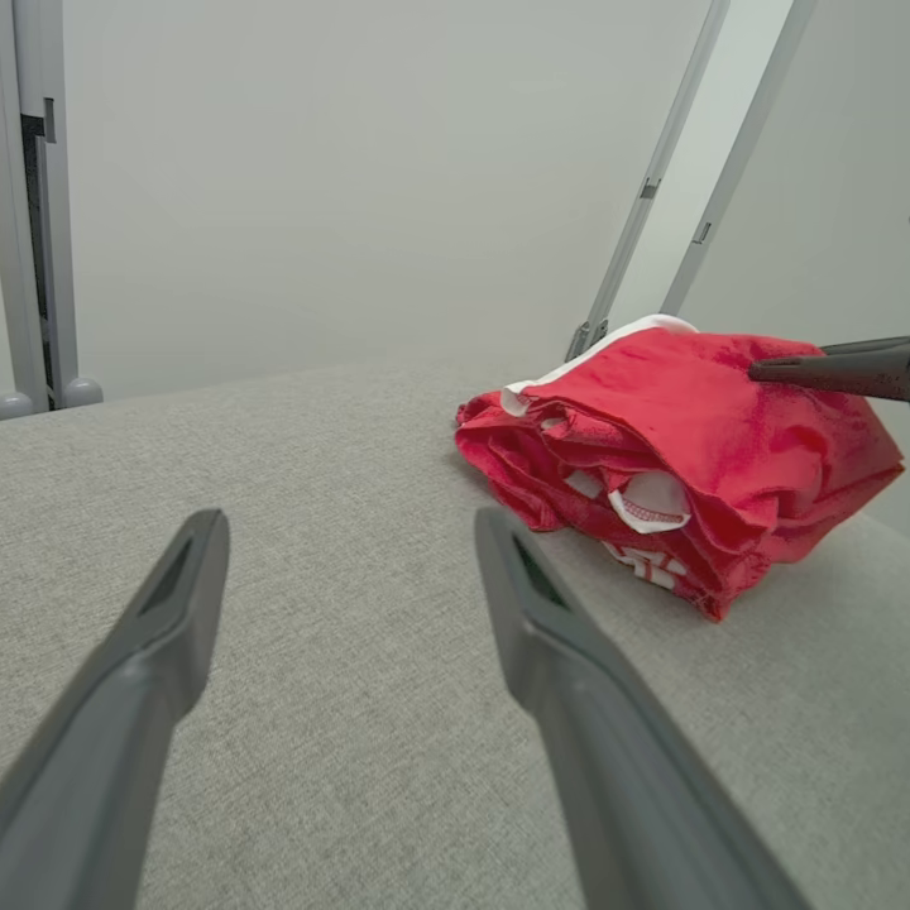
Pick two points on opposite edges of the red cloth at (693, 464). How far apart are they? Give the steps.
Real size ~ 13.9 cm
Opposite edges: (602, 350), (772, 562)
Size in pixels = sqrt((772 - 602)**2 + (562 - 350)**2) = 272 px
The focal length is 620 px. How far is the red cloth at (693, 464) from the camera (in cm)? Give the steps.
Distance = focal length * real size / size in pixels = 620 * 13.9 / 272 = 31.7 cm
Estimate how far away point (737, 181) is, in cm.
94.9
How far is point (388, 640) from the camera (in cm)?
24.5
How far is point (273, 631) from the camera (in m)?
0.24
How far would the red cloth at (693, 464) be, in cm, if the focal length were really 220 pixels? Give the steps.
Distance = focal length * real size / size in pixels = 220 * 13.9 / 272 = 11.2 cm
